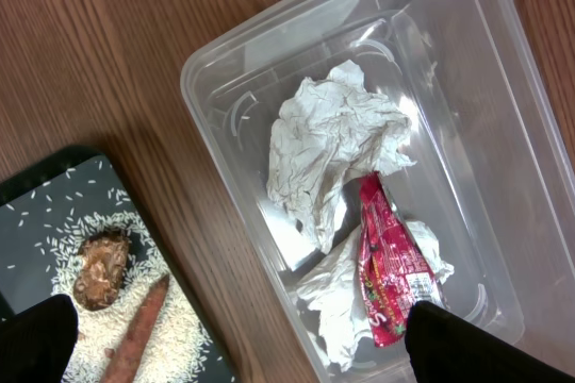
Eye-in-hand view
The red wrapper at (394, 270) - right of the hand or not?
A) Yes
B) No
A) Yes
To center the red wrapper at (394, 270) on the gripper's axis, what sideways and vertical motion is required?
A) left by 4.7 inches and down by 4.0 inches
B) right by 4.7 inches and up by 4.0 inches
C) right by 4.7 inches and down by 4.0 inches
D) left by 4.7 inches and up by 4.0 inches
C) right by 4.7 inches and down by 4.0 inches
